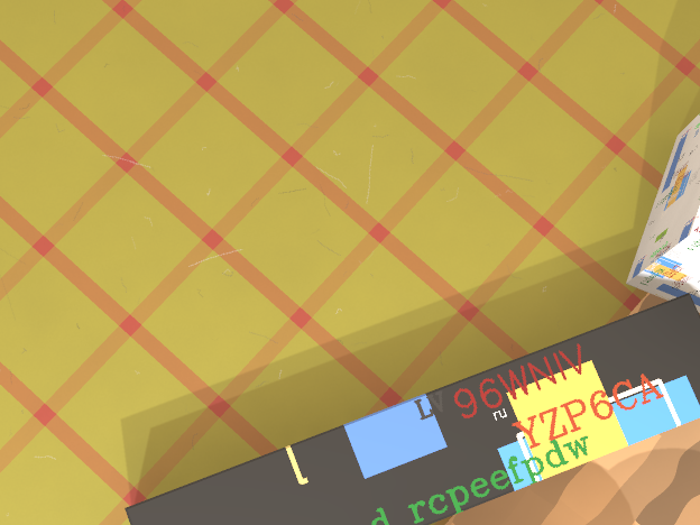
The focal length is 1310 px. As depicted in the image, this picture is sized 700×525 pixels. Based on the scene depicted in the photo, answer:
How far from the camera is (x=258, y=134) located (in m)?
0.528

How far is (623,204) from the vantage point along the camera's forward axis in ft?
1.753

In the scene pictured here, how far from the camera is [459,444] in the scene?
1.542 ft

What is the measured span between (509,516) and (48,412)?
17.9 cm

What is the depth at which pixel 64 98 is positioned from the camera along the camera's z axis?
525mm

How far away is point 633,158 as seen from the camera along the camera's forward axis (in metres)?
0.539

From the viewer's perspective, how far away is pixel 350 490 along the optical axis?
463 mm

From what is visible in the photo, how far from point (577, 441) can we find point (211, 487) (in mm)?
131

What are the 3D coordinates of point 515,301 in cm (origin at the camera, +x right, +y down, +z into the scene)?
(6.5, 1.5, 52.1)

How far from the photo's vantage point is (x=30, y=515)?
0.486 meters

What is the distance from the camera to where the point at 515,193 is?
532 mm

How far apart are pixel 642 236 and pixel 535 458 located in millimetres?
113

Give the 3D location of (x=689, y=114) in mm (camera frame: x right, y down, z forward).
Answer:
(139, -61, 546)

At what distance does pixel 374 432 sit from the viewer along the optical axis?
0.469 m

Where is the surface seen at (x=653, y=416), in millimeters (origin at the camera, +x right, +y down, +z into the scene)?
(109, 56, 478)

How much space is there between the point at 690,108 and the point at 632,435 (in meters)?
0.149
